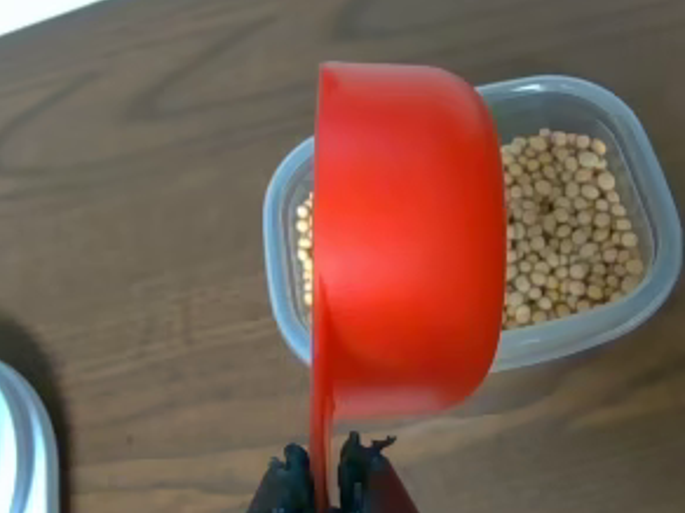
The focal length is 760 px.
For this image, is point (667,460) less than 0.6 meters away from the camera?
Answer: Yes
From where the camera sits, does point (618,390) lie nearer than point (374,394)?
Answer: No
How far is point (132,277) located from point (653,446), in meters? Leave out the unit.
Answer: 0.269
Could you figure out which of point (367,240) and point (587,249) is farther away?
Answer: point (587,249)
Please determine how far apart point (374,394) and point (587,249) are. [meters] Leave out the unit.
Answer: 0.231
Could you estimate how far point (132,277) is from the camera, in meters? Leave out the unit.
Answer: 0.413
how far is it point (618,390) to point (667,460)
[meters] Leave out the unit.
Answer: 0.034
